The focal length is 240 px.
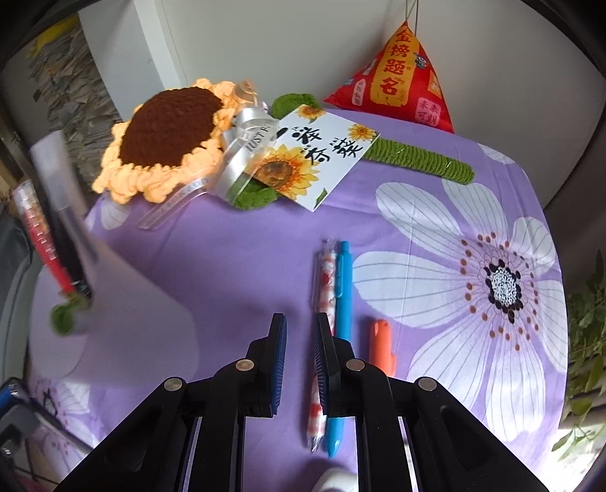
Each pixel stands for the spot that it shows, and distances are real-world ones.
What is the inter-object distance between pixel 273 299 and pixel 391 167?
0.538 ft

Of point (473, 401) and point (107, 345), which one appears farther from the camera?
point (107, 345)

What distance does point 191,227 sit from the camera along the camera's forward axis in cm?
19.1

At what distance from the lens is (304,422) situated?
0.112 m

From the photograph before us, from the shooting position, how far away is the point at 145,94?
418mm

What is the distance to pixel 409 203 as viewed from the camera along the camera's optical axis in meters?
0.188

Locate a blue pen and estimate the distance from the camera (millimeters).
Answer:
[343, 287], 148 millimeters

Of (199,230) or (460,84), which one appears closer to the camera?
(199,230)

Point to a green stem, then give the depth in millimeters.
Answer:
[426, 159], 195 millimeters

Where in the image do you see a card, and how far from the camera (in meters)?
(321, 154), 0.187 meters

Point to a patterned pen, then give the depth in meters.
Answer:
[325, 281], 0.152 meters

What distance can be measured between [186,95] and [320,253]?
0.715 ft

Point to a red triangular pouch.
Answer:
[402,73]

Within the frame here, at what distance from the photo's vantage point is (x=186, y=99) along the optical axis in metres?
0.191

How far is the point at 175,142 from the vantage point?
0.186 meters

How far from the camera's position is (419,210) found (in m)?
0.183

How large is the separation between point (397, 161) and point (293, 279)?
0.484 feet

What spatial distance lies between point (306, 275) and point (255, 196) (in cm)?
7.0

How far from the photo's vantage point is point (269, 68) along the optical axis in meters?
0.404

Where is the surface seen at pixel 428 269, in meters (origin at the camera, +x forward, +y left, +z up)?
(0.158, -0.094, -0.016)

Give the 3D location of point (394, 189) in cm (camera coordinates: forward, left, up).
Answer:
(19.6, -8.2, 5.1)
